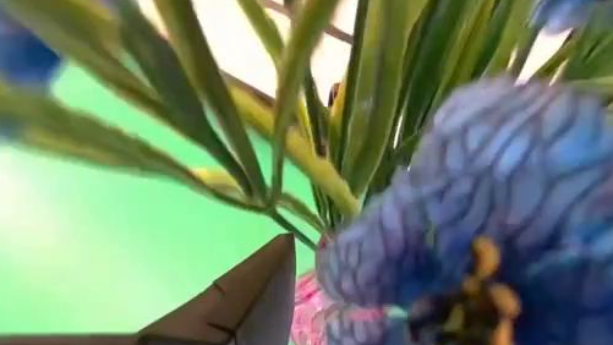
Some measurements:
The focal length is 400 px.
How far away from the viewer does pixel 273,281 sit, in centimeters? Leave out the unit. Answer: 7.8
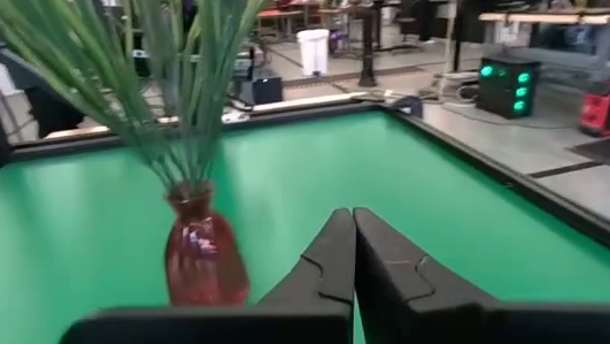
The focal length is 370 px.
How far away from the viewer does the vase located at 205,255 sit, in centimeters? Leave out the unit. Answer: 26.9
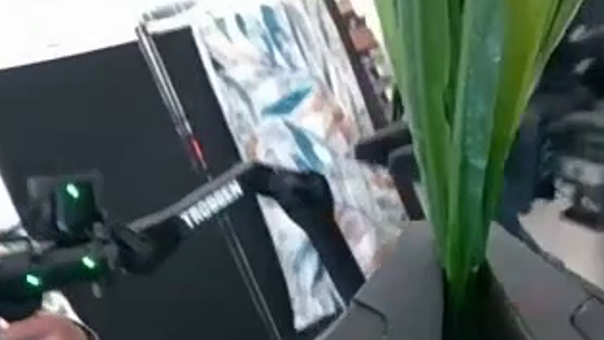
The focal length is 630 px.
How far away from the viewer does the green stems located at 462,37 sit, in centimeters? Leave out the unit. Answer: 8.3
